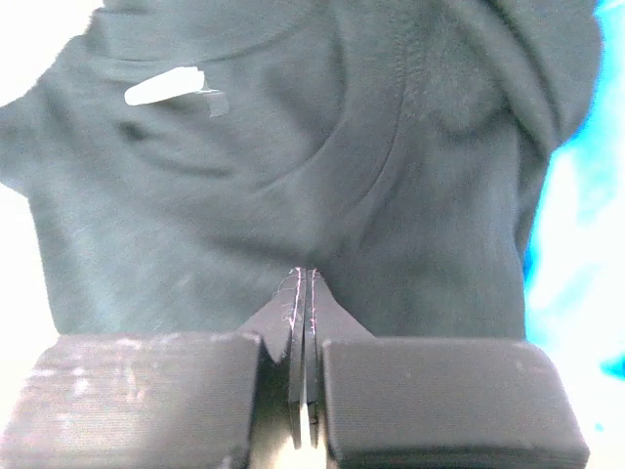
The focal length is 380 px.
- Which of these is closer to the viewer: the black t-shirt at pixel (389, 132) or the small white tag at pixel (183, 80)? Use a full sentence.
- The black t-shirt at pixel (389, 132) and the small white tag at pixel (183, 80) differ in depth, and the closer of them is the black t-shirt.
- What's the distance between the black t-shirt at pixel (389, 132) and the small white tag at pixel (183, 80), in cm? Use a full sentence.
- Measured point to point, the black t-shirt at pixel (389, 132) and the small white tag at pixel (183, 80) are 8.8 cm apart.
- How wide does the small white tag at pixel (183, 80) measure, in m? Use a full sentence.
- For the small white tag at pixel (183, 80), the width is 0.011 m.
